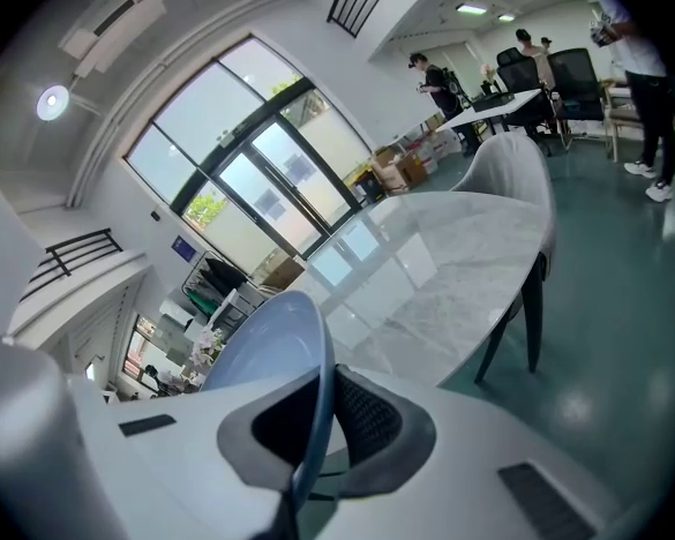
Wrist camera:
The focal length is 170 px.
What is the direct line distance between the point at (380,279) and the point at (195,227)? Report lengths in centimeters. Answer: 365.7
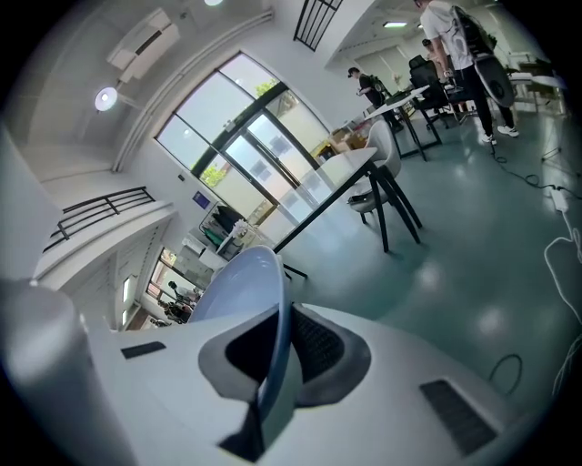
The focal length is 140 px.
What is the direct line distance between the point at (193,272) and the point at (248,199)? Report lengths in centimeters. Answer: 264.9
